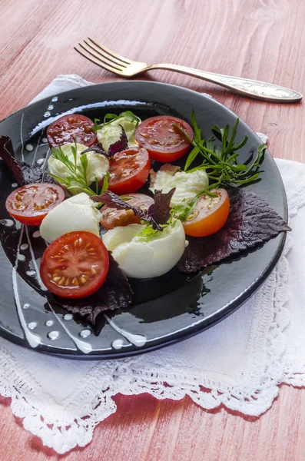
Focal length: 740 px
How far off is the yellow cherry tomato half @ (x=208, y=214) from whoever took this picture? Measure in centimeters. The depth is 46.5 centimeters.
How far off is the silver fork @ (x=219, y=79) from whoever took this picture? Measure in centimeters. About 62.8 centimeters from the camera.
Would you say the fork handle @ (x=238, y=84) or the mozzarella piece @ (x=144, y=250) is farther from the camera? Looks like the fork handle.
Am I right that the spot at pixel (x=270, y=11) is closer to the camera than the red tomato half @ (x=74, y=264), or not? no
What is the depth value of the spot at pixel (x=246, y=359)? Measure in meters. It's about 0.429 meters away.
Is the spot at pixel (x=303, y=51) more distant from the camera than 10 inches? yes
